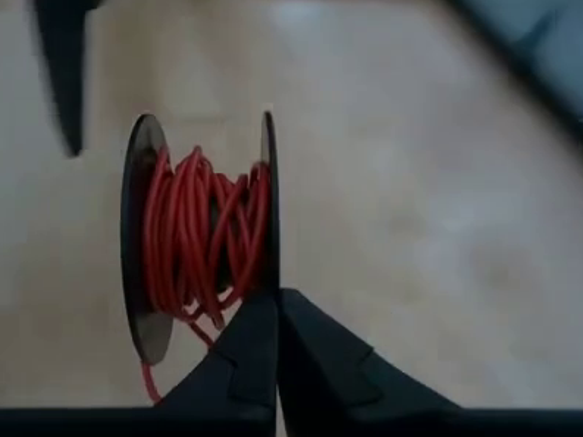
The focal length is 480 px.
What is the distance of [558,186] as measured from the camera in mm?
400

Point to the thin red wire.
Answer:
[196,241]

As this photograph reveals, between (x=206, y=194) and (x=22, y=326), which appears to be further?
(x=22, y=326)

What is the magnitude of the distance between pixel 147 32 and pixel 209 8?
0.263ft

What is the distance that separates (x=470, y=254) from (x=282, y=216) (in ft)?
0.412

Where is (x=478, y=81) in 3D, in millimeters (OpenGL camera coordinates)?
(175, 131, -481)

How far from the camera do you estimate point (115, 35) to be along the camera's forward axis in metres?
0.384

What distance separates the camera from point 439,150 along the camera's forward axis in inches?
15.47

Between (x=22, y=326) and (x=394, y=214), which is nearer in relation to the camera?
(x=22, y=326)

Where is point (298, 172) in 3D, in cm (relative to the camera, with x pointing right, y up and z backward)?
(0.4, 3.2, -33.4)

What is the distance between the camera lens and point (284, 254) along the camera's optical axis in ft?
0.934

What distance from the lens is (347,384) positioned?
64 millimetres

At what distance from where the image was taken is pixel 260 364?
6.9 cm

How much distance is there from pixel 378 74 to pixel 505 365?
10.81 inches

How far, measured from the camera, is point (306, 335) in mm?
81

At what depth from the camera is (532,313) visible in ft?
1.007

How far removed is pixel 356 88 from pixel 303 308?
1.168 feet

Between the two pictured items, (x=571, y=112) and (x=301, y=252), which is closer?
(x=301, y=252)
